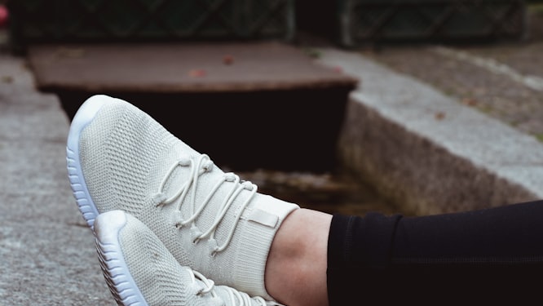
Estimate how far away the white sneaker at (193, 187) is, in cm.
177.1
